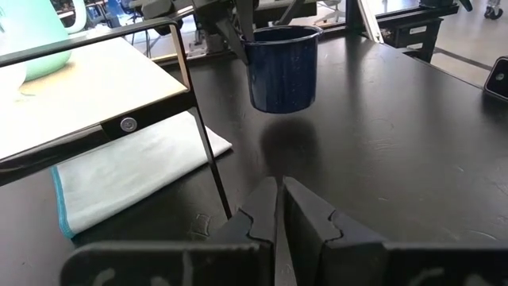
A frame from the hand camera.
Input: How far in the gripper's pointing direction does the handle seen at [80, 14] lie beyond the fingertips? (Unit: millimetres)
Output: 189
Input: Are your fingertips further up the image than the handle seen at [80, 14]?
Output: no
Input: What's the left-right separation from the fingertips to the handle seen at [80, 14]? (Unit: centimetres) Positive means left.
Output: 18.8
